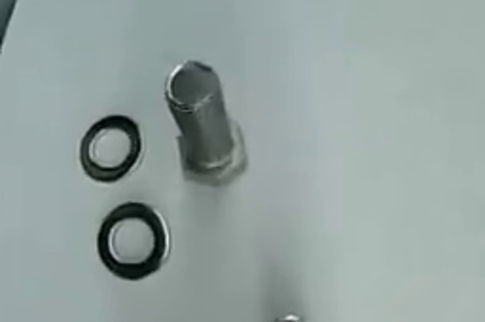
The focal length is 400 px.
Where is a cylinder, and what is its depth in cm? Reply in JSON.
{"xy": [199, 120], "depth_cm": 13.0}
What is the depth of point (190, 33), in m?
0.215
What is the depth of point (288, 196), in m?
0.185
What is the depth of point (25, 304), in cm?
16.3
